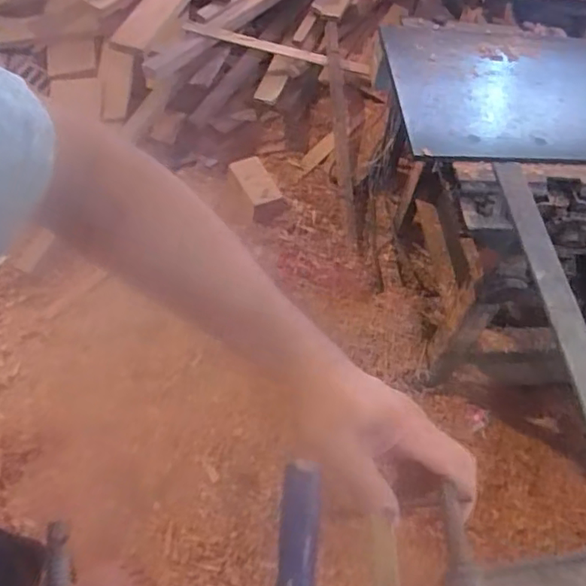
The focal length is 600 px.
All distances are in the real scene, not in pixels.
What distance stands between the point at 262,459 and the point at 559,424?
0.774m

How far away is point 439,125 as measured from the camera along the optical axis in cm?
95.0

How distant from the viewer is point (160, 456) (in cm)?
145.1

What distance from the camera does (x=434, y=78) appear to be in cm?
100.6

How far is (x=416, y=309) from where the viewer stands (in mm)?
1502

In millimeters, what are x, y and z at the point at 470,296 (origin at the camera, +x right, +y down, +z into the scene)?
(371, 7, 1221)

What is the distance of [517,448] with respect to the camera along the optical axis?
1.420 meters

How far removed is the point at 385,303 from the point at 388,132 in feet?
1.609

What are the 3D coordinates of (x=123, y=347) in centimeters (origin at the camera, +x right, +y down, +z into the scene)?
(-42.8, 13.6, 157.9)

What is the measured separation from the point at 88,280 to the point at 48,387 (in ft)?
0.961

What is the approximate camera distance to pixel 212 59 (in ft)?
6.281

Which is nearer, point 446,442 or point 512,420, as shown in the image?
point 446,442

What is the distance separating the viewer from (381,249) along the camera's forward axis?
5.593 ft

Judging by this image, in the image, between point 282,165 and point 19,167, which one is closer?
point 19,167

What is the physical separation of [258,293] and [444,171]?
0.815 meters

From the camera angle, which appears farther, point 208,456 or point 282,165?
point 282,165

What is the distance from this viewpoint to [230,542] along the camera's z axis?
4.405 feet

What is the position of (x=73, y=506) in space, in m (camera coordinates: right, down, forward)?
(-0.465, 0.452, 1.362)

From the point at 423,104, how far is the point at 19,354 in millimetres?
1153

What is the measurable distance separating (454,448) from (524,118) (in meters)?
0.761

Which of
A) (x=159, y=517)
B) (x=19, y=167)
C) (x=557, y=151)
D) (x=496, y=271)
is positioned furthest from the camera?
(x=159, y=517)

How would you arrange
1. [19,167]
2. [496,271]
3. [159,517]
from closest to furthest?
[19,167], [496,271], [159,517]

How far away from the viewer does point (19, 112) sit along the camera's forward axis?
351 millimetres
